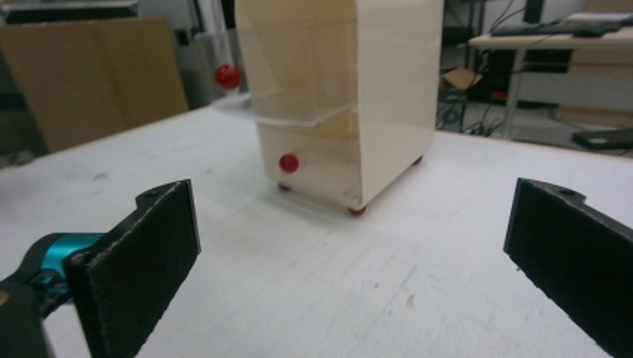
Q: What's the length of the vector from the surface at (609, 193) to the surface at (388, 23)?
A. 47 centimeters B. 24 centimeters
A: B.
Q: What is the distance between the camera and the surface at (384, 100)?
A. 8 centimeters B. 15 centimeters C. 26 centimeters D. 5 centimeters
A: C.
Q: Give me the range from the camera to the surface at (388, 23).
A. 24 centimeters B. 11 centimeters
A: A.
